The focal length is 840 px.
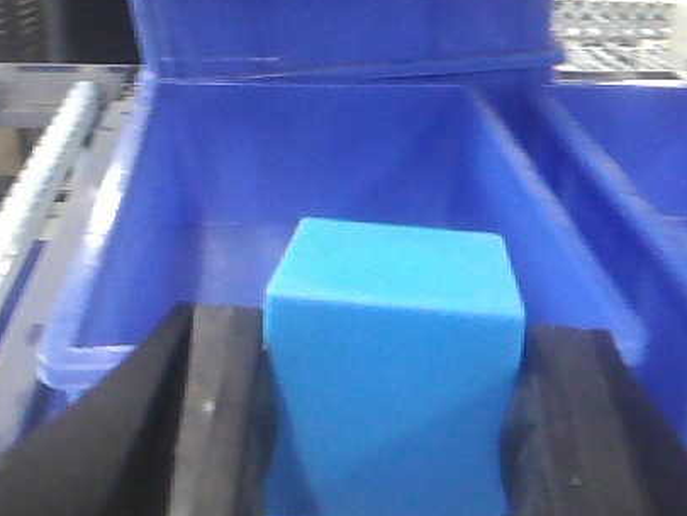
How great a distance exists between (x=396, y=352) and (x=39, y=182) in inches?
39.43

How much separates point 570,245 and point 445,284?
0.490m

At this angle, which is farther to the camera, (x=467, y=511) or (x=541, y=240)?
(x=541, y=240)

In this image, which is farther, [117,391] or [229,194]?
[229,194]

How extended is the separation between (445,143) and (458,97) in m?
0.055

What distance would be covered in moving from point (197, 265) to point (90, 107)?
523mm

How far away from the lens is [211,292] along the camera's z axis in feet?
2.704

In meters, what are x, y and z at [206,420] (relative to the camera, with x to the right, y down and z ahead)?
(-0.016, 0.019, 0.102)

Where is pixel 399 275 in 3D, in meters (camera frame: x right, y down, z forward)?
(0.009, 0.003, 0.130)

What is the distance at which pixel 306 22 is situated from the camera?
2.847 feet

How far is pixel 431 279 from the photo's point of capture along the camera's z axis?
0.423 feet

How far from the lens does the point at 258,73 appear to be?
89.1 centimetres

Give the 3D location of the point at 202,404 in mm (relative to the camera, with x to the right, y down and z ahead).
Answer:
(-17, 18, 104)

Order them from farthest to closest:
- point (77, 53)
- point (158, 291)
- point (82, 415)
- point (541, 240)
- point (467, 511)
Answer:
point (77, 53) > point (158, 291) > point (541, 240) > point (467, 511) > point (82, 415)

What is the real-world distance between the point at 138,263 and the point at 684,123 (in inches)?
24.72

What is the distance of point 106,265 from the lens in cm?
57.1

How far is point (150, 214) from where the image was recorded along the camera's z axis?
756mm

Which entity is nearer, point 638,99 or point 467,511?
point 467,511

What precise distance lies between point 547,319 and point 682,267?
108mm

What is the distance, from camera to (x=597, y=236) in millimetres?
725

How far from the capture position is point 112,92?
4.357 feet

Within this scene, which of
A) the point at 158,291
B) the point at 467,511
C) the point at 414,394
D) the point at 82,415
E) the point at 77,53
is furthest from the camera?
the point at 77,53

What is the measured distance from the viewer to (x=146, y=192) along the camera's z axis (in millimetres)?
743
